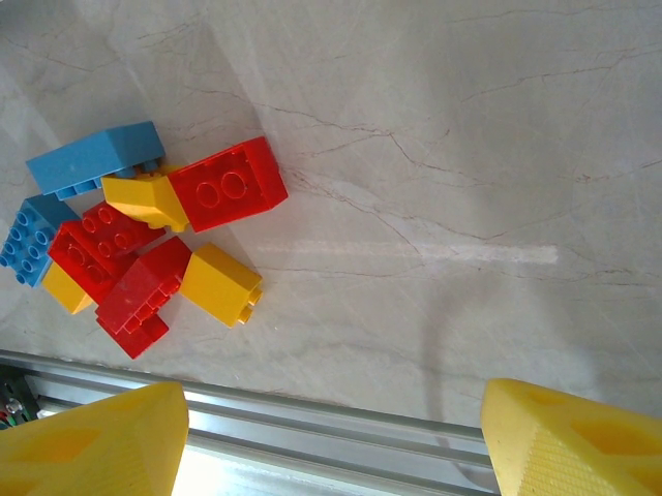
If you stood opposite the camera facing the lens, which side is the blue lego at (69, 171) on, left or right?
right
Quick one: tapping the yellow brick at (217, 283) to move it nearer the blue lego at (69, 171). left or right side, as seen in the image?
right
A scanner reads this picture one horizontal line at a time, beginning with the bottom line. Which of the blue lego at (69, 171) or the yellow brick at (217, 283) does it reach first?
the yellow brick
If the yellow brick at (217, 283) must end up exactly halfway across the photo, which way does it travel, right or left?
right
